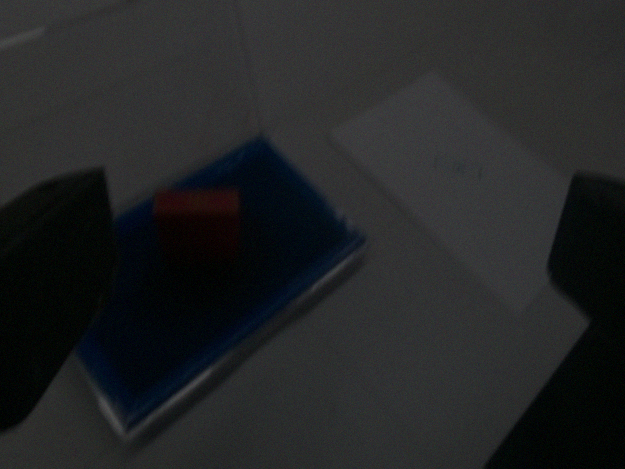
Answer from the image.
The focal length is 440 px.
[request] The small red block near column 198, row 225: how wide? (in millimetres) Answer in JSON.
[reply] {"answer_mm": 33}
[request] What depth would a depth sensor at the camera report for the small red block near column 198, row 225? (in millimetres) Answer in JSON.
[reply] {"answer_mm": 178}
